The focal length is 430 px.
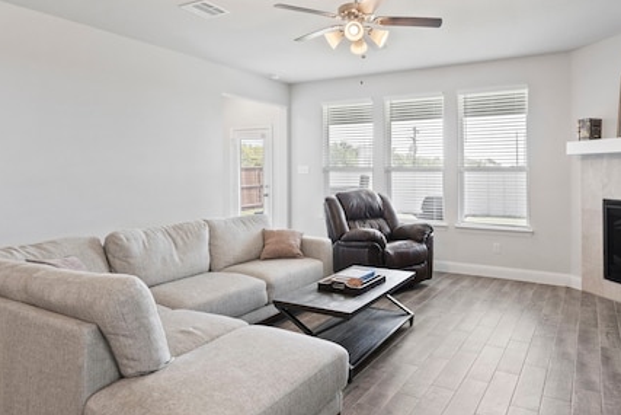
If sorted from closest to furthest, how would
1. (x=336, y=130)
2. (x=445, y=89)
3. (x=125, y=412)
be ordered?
1. (x=125, y=412)
2. (x=445, y=89)
3. (x=336, y=130)

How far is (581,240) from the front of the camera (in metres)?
4.38

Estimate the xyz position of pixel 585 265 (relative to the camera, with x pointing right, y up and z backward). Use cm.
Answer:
(291, -61, -430)

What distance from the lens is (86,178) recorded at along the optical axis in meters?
4.20

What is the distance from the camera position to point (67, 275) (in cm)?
197

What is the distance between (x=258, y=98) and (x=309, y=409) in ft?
15.9

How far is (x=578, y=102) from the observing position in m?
4.32

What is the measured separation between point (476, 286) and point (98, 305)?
4010 millimetres

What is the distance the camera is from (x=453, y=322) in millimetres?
3661

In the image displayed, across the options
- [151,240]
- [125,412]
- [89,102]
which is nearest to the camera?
[125,412]

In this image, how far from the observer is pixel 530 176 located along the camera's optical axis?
4.79 metres

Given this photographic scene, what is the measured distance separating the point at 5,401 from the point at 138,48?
3.50 metres

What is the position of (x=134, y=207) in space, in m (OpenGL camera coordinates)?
(-1.76, 0.02, -4.61)

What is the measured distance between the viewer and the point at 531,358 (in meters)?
2.92

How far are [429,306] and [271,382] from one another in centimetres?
266

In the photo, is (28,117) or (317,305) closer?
(317,305)

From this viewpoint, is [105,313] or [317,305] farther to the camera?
[317,305]

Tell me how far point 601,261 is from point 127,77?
5159mm

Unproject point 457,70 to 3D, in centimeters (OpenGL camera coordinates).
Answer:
(188, 174, -515)

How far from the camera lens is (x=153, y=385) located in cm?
178

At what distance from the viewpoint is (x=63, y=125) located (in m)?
4.01

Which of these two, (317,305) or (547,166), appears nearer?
(317,305)

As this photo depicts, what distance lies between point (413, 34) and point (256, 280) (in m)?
2.69
